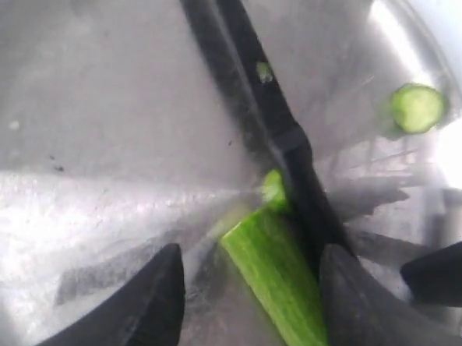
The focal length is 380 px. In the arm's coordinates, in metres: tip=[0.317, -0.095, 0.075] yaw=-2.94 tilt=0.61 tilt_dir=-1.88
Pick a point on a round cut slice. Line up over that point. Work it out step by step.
Round cut slice: at (417, 107)
Where the gripper would land: (214, 261)
Offset right in the picture ≈ 0.111 m
Offset up in the picture ≈ 0.080 m
Picture right, in the arm's axes = (cos(yaw), sin(yaw)) = (cos(-2.94), sin(-2.94)) = (-0.980, -0.200)
Picture up, in the arm's axes = (-sin(yaw), cos(yaw)) = (0.200, -0.980)
Move = offset right × picture right + offset up × picture up = 0.111 × (-0.980, -0.200) + 0.080 × (0.200, -0.980) = (-0.093, -0.101) m
Target = tip + move = (0.317, -0.095) + (-0.093, -0.101) = (0.224, -0.196) m
Distance to move = √((-0.093)² + (-0.101)²) = 0.137 m
Lined up before moving (within 0.02 m)? 0.137 ≥ 0.02, so no
